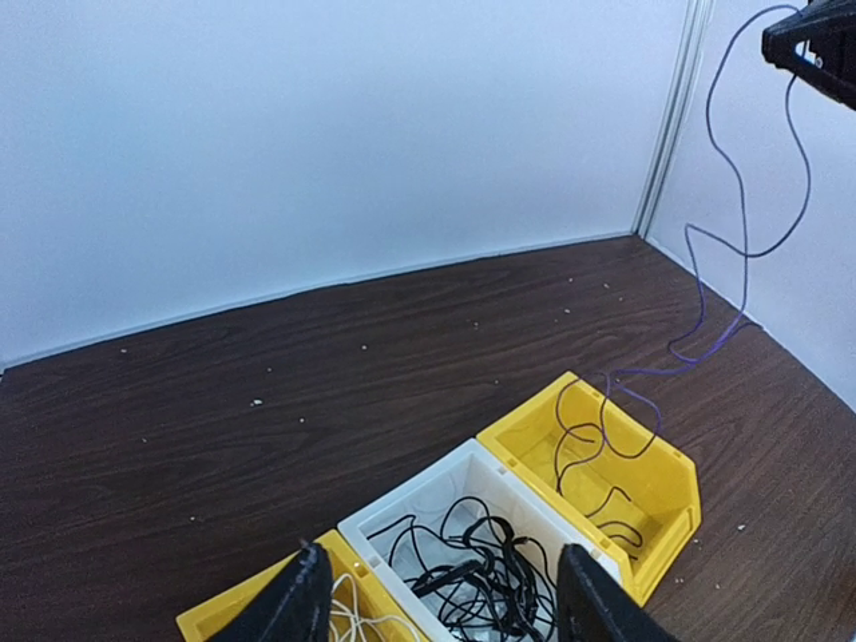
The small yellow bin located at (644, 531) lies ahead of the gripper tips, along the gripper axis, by 18.4 centimetres.
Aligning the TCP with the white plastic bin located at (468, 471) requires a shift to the right.
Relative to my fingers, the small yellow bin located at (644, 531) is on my right.
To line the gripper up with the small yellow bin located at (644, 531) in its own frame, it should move 18.0 centimetres right and 21.8 centimetres down.
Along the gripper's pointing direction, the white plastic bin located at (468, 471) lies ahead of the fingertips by 19.3 centimetres.
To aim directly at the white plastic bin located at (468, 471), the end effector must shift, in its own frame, down.
